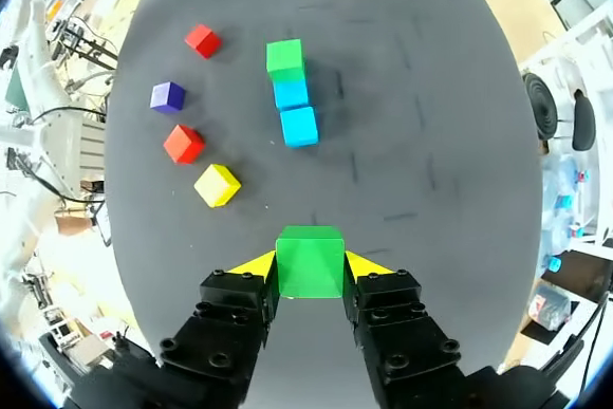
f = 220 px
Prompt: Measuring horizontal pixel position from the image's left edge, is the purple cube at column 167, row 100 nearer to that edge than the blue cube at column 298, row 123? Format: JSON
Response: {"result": "yes"}

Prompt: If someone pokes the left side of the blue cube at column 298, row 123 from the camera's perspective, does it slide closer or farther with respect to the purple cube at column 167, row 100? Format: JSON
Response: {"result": "farther"}

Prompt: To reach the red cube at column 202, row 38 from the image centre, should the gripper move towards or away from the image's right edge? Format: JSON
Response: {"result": "away from"}

